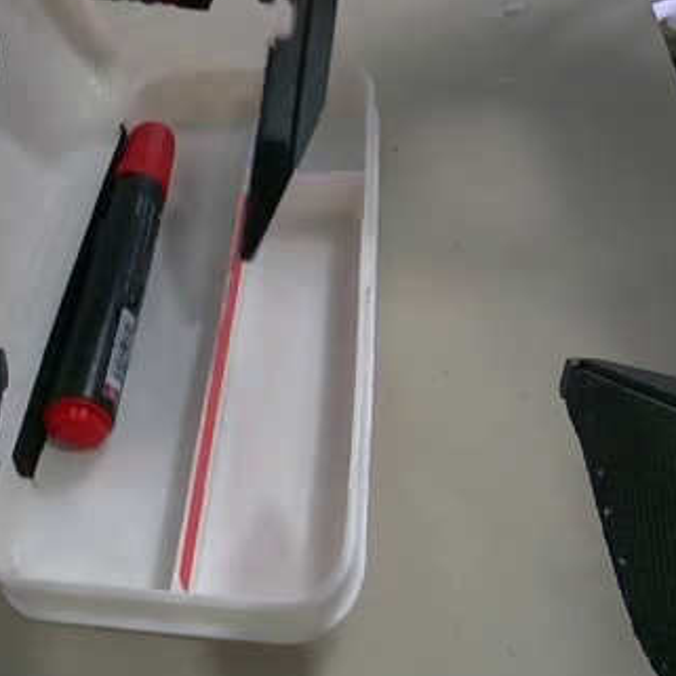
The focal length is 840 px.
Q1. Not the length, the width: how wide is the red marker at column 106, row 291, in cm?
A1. 1.6

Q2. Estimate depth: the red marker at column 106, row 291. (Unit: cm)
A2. 23.0

